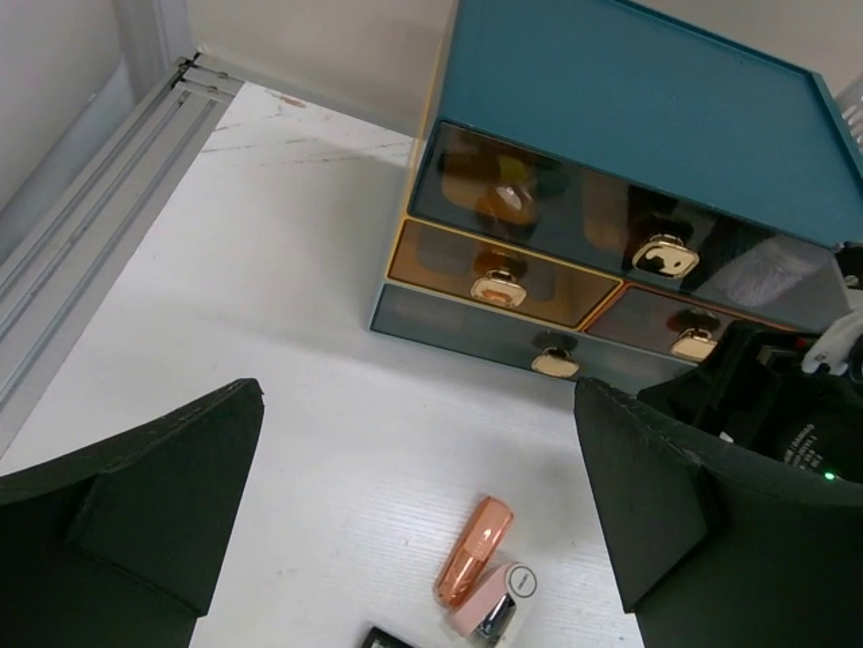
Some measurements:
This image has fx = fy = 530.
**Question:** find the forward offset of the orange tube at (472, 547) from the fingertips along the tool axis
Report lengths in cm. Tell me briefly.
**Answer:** About 4.0 cm.

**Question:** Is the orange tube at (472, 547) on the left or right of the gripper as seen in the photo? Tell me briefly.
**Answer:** My answer: right.

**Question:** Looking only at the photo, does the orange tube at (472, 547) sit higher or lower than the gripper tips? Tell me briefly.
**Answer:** The orange tube at (472, 547) is lower in the photo.

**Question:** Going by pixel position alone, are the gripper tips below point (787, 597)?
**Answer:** No.

